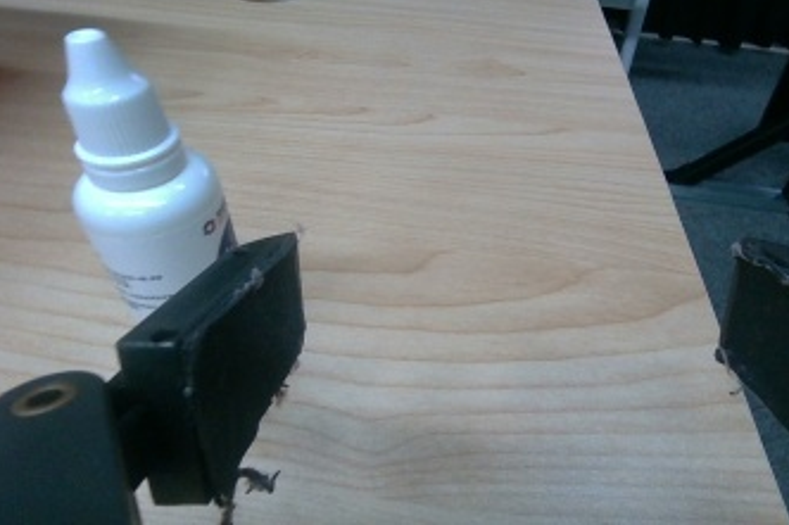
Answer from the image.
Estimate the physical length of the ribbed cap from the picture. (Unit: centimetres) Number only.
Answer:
2.7
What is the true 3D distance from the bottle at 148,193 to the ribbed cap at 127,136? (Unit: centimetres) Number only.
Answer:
1.3
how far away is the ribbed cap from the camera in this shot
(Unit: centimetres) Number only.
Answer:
10.5
